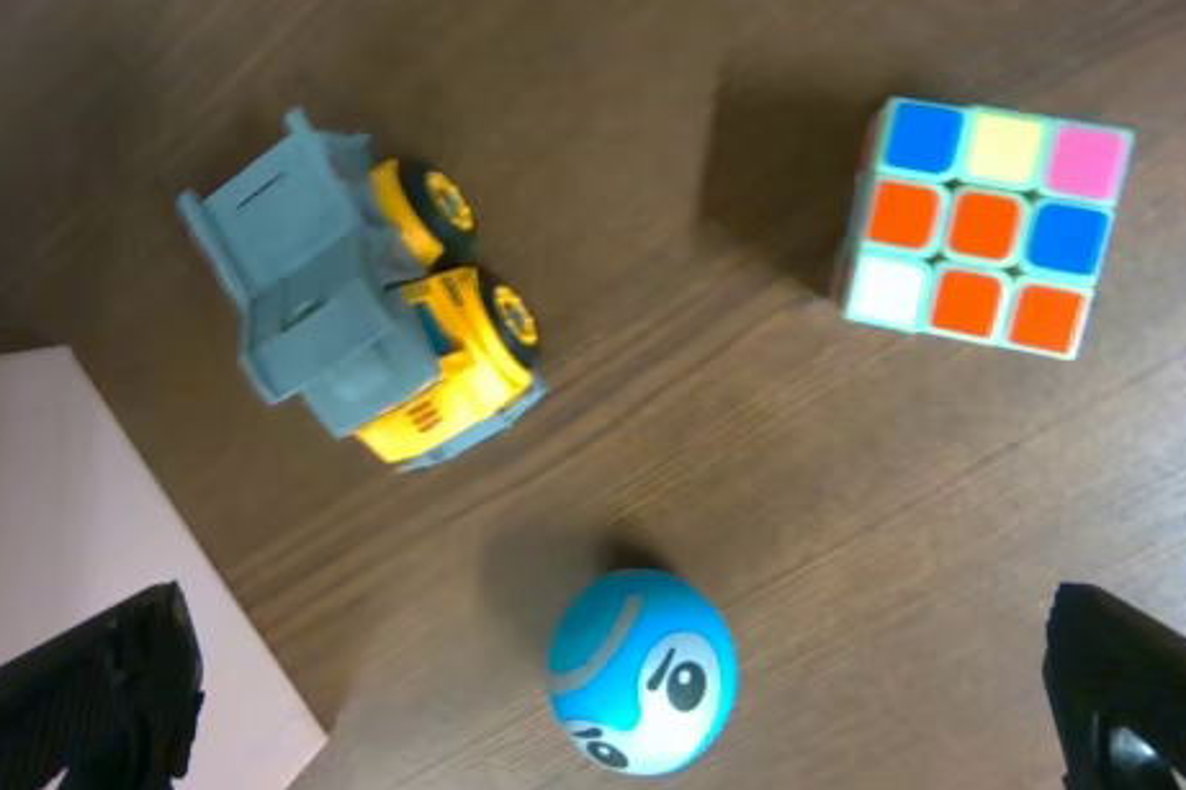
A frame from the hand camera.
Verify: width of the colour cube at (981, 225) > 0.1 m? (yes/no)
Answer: No.
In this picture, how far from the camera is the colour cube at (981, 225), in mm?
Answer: About 201 mm.
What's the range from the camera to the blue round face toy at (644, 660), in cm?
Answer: About 23.2 cm.
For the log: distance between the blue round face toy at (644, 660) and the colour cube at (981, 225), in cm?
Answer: About 14.5 cm.
